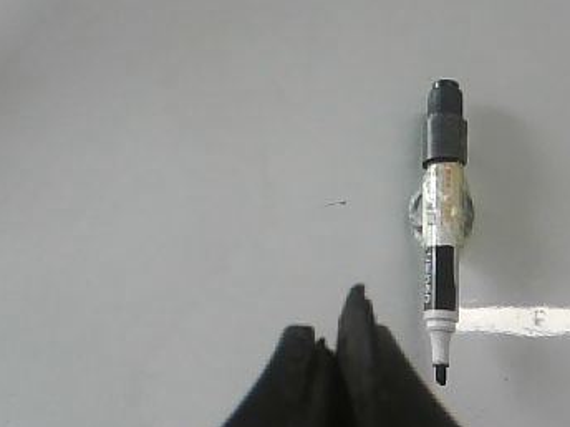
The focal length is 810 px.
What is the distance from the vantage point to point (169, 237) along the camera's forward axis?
0.390 metres

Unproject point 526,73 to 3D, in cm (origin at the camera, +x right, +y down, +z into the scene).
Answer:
(11.7, -6.8, 38.6)

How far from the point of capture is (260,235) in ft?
1.264

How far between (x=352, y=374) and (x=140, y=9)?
13.24 inches

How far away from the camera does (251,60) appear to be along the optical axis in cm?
40.1

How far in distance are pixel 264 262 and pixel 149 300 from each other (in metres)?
0.056

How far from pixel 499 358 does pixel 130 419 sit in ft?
0.556

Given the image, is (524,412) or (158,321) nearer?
(524,412)

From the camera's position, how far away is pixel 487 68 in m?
0.388

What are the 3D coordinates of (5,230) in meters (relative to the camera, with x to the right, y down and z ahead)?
(-0.132, 0.008, 0.398)

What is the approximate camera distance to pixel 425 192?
362 mm

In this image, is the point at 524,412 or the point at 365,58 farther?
the point at 365,58

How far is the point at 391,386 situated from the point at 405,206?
284 mm

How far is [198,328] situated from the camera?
1.249 feet

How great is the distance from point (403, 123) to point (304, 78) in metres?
0.054

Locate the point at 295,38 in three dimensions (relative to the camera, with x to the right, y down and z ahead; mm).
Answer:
(5, -87, 401)

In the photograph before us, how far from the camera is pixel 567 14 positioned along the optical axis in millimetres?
389

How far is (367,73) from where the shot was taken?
39.4 cm

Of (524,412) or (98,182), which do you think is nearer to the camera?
(524,412)

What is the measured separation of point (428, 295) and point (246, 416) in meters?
0.259

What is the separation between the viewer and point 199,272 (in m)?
0.385
